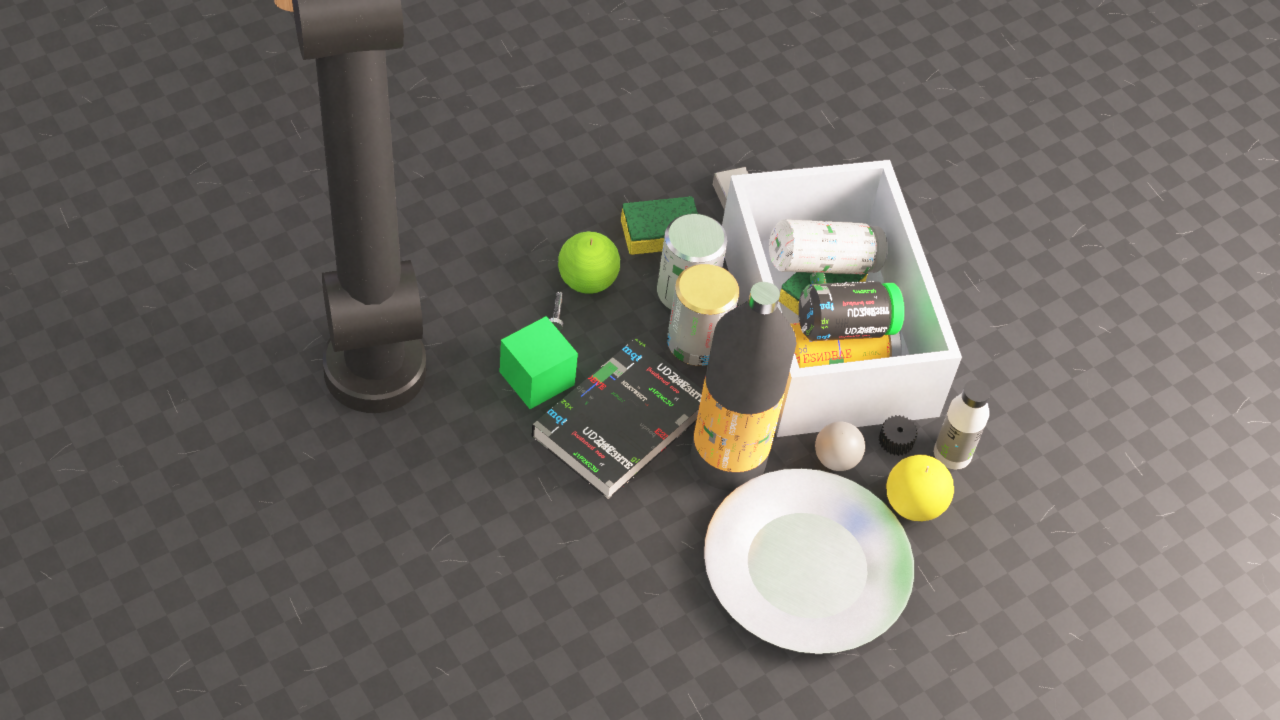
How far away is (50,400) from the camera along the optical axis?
7.171ft

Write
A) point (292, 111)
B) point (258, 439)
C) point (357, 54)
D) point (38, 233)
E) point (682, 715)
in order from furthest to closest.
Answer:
point (292, 111), point (38, 233), point (258, 439), point (682, 715), point (357, 54)

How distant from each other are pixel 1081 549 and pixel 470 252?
81.0 centimetres

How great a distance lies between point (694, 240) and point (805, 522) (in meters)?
0.358

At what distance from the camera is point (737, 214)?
230.3cm

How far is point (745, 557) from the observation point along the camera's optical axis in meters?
2.137

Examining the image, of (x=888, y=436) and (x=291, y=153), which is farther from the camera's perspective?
(x=291, y=153)

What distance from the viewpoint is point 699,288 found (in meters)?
2.220

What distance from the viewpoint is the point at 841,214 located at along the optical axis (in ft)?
7.873

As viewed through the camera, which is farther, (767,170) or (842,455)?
(767,170)

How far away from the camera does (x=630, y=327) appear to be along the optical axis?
7.599 ft

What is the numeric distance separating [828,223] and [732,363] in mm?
362

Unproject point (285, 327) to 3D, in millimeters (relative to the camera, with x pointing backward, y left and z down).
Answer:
(-2273, 419, -38)

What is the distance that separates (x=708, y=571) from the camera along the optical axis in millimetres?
2106

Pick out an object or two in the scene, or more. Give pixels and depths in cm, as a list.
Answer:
- book [620, 418]: 220.6 cm
- jar [827, 247]: 228.2 cm

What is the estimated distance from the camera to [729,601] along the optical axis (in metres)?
2.089

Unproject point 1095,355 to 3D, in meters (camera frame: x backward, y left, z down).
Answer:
(-2.351, -0.557, -0.005)

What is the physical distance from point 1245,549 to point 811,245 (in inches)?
23.96
